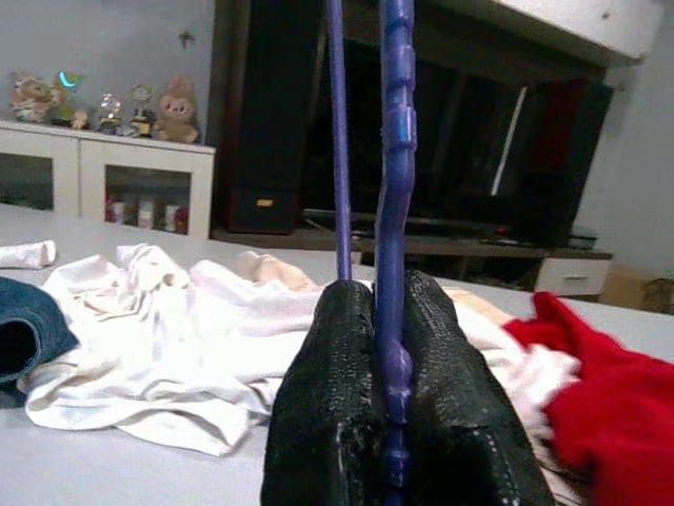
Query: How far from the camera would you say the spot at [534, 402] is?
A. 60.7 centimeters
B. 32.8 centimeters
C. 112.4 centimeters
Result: B. 32.8 centimeters
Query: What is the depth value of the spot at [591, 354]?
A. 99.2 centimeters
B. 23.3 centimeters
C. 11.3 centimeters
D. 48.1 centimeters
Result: D. 48.1 centimeters
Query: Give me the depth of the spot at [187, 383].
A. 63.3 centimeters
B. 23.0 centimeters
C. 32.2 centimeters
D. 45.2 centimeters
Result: C. 32.2 centimeters
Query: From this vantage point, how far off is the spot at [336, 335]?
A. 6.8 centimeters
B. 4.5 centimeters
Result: A. 6.8 centimeters
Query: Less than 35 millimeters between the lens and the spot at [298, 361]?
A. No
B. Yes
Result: A. No
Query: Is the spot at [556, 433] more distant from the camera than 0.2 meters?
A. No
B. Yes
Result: B. Yes
